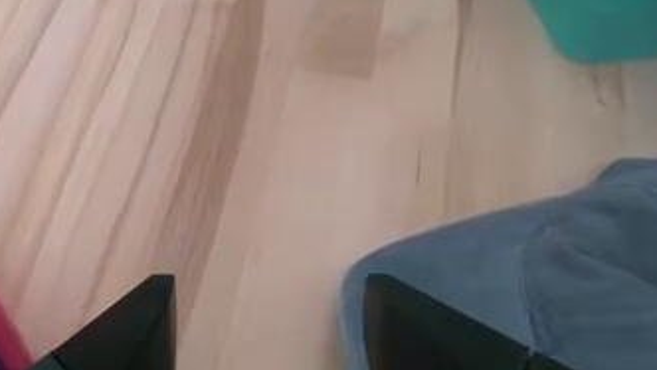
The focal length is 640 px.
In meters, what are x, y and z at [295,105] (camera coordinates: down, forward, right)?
(-0.045, 0.372, -0.020)

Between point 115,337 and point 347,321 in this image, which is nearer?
point 115,337

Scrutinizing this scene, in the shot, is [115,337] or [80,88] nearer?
[115,337]

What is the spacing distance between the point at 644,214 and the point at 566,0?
13.9cm

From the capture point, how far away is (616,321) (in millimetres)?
266

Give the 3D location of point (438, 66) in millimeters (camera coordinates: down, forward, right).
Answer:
(-70, 395, 62)

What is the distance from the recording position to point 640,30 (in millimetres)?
383

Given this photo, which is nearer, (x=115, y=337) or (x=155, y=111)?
(x=115, y=337)

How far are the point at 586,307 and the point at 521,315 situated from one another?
0.079ft

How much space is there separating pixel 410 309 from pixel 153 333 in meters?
0.036

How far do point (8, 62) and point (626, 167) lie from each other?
1.162 ft

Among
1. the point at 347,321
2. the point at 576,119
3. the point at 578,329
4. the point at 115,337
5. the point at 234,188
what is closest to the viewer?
the point at 115,337

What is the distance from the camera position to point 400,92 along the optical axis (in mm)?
383

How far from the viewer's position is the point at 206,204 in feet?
1.091

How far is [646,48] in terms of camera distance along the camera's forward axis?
39.7 cm

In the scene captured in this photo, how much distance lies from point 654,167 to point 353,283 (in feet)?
0.539

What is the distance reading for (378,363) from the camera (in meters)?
0.100

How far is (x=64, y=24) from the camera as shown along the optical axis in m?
0.391

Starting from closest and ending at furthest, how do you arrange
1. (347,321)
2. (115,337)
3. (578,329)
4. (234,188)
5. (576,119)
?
(115,337), (578,329), (347,321), (234,188), (576,119)

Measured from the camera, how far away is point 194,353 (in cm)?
29.1

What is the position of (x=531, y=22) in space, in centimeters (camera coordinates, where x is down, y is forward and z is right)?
(-9.9, 42.0, 12.1)

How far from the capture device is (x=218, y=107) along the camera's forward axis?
1.203 feet

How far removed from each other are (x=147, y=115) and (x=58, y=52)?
0.260 feet
